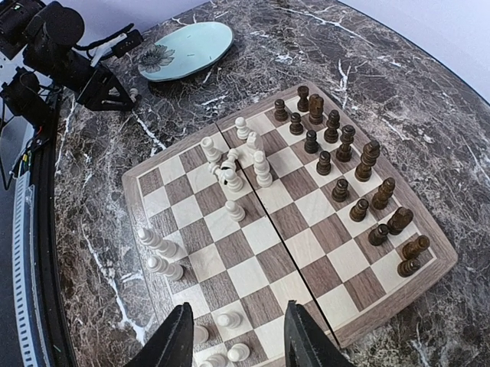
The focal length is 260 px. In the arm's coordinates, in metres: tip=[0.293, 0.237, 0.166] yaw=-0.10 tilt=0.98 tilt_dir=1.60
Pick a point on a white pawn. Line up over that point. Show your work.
White pawn: pixel (240, 122)
Spot straight below the gripper: (268, 318)
Offset right in the picture: about -0.017 m
Offset up in the picture: about 0.198 m
Picture right, in the arm's axes = (cos(yaw), sin(yaw)) = (cos(-0.10), sin(-0.10)) = (0.995, -0.100)
Picture up, in the arm's axes = (-sin(yaw), cos(yaw)) = (0.100, 0.995)
Move = offset right * picture right + offset up * picture up = -0.017 * (0.995, -0.100) + 0.198 * (0.100, 0.995) = (0.003, 0.199) m
Goal = tip + move = (0.293, 0.237) + (0.003, 0.199) = (0.296, 0.436) m
Length of the move = sqrt(0.003^2 + 0.199^2) = 0.199 m
Lined up to begin with (within 0.02 m)? 0.199 >= 0.02, so no
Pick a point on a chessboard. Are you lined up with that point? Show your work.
Chessboard: pixel (296, 248)
Spot straight below the gripper: (268, 318)
Offset right in the picture: about 0.028 m
Offset up in the picture: about 0.062 m
Picture right, in the arm's axes = (cos(yaw), sin(yaw)) = (cos(-0.10), sin(-0.10)) = (0.995, -0.100)
Picture up, in the arm's axes = (-sin(yaw), cos(yaw)) = (0.100, 0.995)
Move = offset right * picture right + offset up * picture up = 0.028 * (0.995, -0.100) + 0.062 * (0.100, 0.995) = (0.034, 0.059) m
Goal = tip + move = (0.293, 0.237) + (0.034, 0.059) = (0.327, 0.296) m
Length of the move = sqrt(0.034^2 + 0.059^2) = 0.068 m
Lined up (within 0.02 m)? 0.068 >= 0.02, so no
